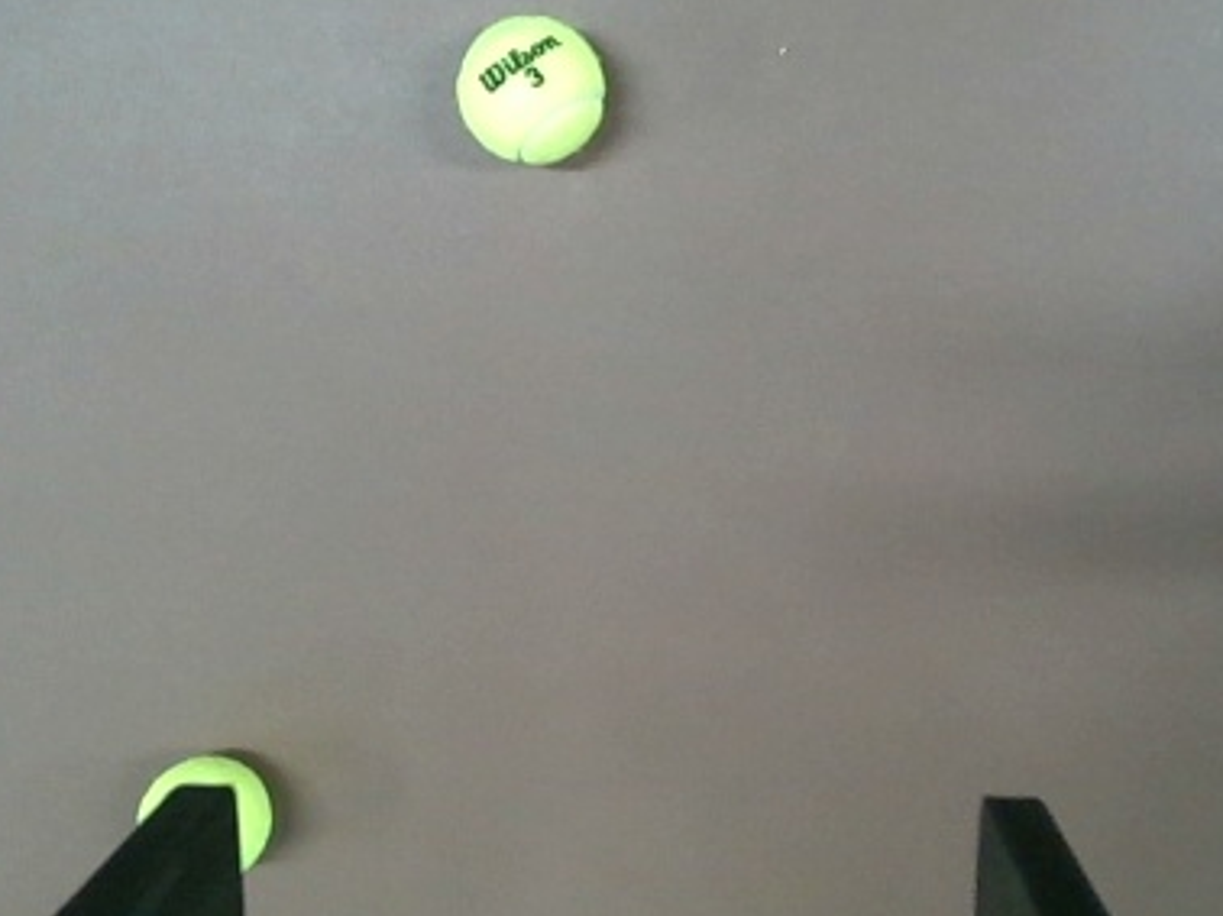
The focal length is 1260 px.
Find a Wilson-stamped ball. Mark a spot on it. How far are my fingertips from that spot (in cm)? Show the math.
Where the fingertips would meet: at (610, 866), depth: about 16.4 cm
Wilson-stamped ball: at (532, 92), depth: about 57.0 cm
Forward = object depth - fingertip depth = 57.0 - 16.4 = 40.6 cm
Right of the fingertips: about -6.1 cm
Down from the fingertips: about -19.9 cm
Distance = sqrt(forward^2 + right^2 + down^2) = sqrt(40.6^2 + (-6.1)^2 + (-19.9)^2) = 45.6 cm
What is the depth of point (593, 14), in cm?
61.9
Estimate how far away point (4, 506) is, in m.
0.668
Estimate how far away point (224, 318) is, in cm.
64.9
